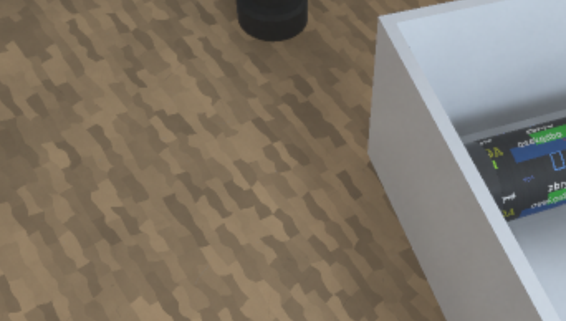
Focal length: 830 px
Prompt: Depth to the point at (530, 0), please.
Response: Around 66.7 cm.

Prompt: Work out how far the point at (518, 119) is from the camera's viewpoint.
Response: Around 79.5 cm.

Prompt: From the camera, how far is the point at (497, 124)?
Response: Around 79.1 cm.

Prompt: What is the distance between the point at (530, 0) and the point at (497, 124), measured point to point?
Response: Around 15.7 cm.

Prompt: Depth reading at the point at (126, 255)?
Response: Around 72.5 cm.

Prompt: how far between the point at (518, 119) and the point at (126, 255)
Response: Around 38.5 cm.

